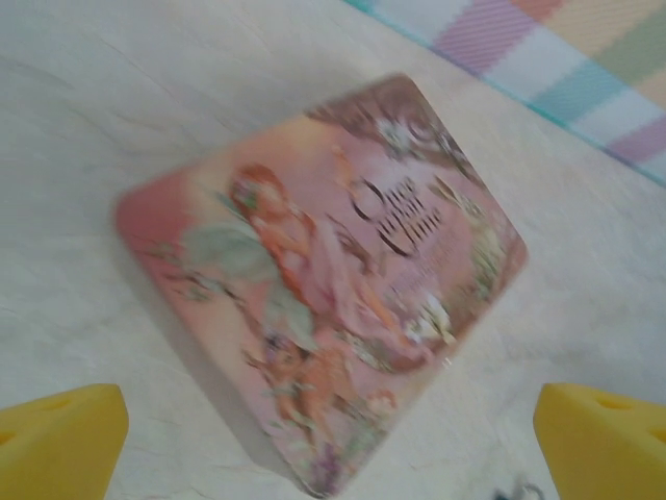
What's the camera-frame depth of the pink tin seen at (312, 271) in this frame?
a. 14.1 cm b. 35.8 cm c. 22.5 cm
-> c
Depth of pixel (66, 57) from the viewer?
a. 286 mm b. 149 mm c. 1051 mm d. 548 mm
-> a
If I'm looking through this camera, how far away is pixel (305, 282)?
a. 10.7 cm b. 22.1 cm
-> b
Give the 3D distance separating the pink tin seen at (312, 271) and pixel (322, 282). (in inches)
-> 0.3 in
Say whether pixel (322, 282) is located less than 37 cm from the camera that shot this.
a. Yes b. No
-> a
